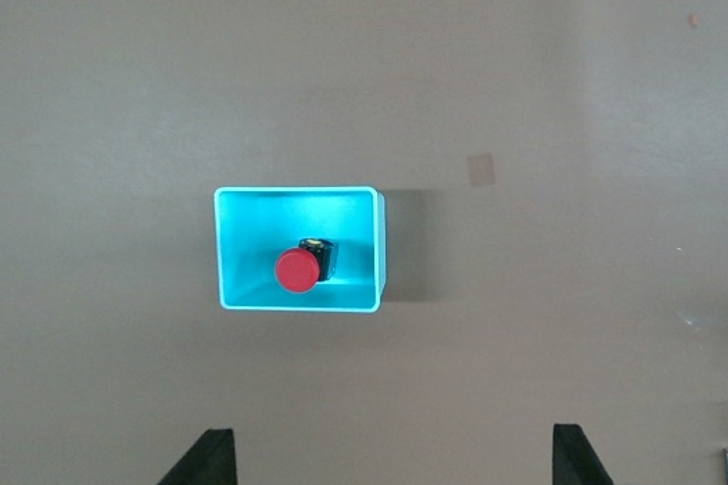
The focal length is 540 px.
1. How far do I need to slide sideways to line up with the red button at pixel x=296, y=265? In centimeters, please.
10.5 cm left or so.
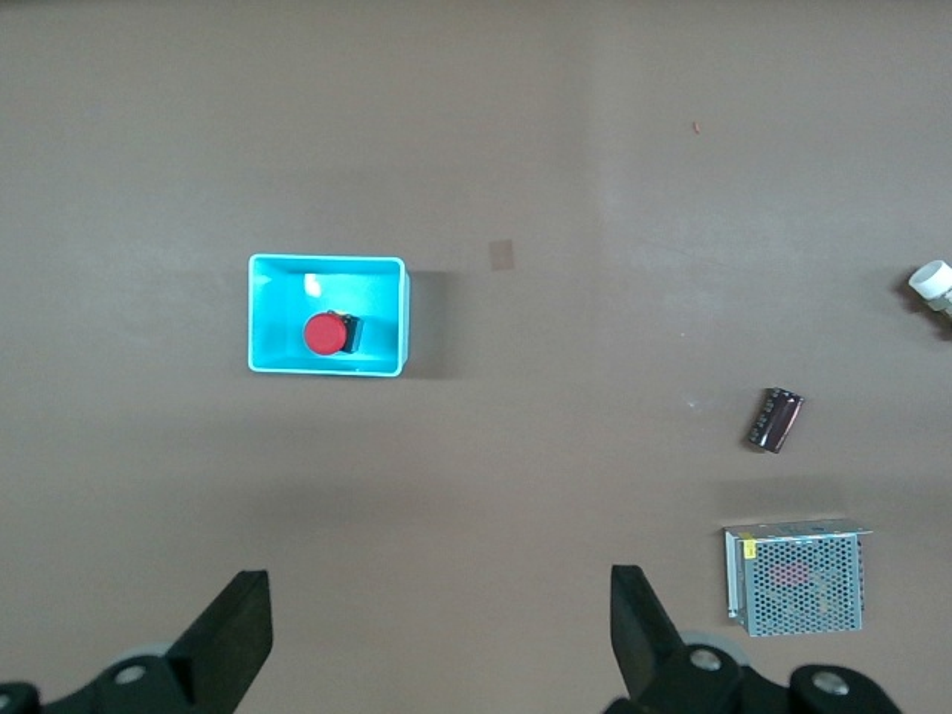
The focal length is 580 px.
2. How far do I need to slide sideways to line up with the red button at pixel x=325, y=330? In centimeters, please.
13.0 cm left or so.
